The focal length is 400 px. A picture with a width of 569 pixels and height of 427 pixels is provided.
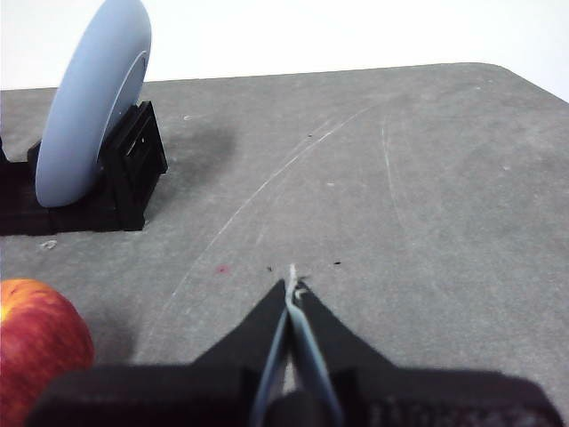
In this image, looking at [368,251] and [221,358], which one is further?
[368,251]

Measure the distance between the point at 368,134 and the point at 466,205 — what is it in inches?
6.94

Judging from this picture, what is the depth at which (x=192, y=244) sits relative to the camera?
0.339 meters

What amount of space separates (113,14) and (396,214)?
0.277m

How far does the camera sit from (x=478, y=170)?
1.377ft

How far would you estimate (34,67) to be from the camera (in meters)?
0.700

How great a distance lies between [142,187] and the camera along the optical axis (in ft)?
1.245

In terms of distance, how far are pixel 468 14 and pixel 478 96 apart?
187 millimetres

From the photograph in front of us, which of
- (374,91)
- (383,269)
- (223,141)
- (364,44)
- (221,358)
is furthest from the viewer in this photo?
(364,44)

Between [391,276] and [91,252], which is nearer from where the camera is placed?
[391,276]

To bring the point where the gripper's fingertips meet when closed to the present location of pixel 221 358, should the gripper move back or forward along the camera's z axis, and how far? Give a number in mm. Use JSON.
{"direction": "back", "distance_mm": 54}

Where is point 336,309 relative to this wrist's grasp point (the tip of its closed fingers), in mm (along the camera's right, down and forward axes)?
(31, 40, 139)

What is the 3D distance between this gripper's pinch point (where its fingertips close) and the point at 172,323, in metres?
0.165

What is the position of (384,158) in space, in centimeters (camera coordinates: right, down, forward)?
(10.4, -6.0, 45.0)

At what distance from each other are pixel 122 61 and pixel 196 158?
0.551 feet

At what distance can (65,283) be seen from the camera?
304 mm

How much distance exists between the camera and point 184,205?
0.389 meters

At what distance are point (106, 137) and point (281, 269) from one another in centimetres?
18.2

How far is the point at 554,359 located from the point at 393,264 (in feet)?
0.375

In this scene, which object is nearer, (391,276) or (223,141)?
(391,276)

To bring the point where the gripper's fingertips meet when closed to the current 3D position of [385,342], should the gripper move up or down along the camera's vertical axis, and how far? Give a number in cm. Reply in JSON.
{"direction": "down", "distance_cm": 5.5}

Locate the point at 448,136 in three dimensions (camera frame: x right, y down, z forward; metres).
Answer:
(0.191, -0.092, 0.490)

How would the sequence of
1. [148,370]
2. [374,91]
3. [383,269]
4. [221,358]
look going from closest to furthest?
[148,370] → [221,358] → [383,269] → [374,91]

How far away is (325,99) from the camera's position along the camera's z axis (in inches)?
24.48

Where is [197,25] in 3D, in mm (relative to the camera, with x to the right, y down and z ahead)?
(-158, -315, 678)

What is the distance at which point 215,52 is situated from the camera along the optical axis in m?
0.705

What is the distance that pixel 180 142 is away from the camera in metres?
0.507
